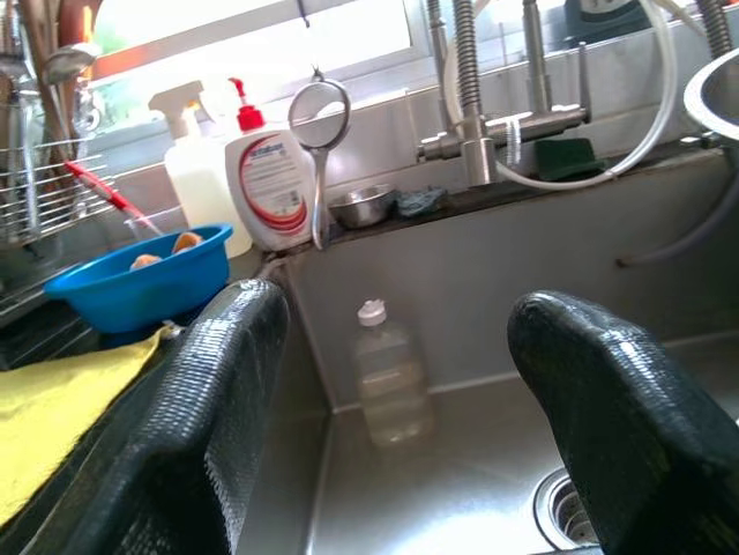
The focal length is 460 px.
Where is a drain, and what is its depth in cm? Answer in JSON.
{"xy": [562, 520], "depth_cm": 39.4}
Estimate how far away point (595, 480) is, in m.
0.075
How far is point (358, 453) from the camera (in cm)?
52.4
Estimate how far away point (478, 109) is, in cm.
32.6
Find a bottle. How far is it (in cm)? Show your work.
Position in the image: (390, 380)
Endpoints: (357, 377), (421, 364)
Apparent size = √((421 − 357)² + (377 − 364)²) = 65 px
Actual size ≈ 7.3 cm
Distance from the camera = focal length × actual size / apparent size = 460 × 7.3 / 65 = 51.7 cm
